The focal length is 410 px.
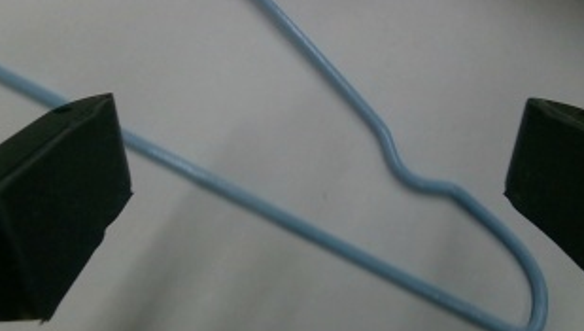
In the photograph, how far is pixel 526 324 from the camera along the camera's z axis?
0.481ft

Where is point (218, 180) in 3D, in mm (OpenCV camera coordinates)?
(-26, 5, 145)

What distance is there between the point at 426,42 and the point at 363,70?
36mm

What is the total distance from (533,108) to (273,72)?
102mm

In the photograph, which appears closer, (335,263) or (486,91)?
(335,263)

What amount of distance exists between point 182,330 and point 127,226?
0.122 feet

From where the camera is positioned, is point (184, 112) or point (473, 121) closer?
point (184, 112)

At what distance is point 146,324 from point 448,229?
4.30 inches

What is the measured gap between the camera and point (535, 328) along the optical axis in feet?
0.478

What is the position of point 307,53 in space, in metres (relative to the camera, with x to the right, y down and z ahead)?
(0.006, -0.047, 0.170)

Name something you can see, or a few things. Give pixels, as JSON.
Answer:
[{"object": "hanger", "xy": [273, 210]}]

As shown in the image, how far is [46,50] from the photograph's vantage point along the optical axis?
0.493 ft

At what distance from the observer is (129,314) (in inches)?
4.95

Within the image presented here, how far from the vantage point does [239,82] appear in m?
0.160

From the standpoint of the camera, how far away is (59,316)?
122 millimetres

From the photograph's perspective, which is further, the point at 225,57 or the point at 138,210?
the point at 225,57

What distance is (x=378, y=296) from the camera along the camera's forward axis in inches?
5.55

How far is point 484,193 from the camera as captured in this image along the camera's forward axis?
162mm
